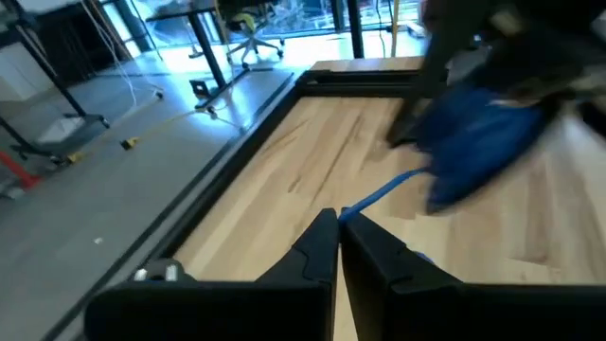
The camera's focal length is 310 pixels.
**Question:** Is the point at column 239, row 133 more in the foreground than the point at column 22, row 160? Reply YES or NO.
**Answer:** YES

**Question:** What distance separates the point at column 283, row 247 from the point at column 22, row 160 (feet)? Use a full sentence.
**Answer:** Measured point to point, the point at column 283, row 247 and the point at column 22, row 160 are 11.0 ft apart.

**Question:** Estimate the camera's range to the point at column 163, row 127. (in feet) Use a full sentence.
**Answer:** The depth of the point at column 163, row 127 is 8.5 ft.

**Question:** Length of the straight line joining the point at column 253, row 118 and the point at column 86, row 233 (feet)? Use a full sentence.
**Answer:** A string stretched from the point at column 253, row 118 to the point at column 86, row 233 would measure 4.3 ft.

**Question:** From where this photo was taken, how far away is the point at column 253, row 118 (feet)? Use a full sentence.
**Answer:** Along the camera's viewing axis, the point at column 253, row 118 is 7.7 ft out.

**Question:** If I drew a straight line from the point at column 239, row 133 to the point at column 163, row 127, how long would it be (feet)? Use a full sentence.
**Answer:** Going straight from the point at column 239, row 133 to the point at column 163, row 127 covers 2.7 ft.

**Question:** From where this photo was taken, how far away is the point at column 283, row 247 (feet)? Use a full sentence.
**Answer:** From the lens, the point at column 283, row 247 is about 1.2 ft away.

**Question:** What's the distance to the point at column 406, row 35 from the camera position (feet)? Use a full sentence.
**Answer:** The point at column 406, row 35 is at a depth of 9.5 ft.

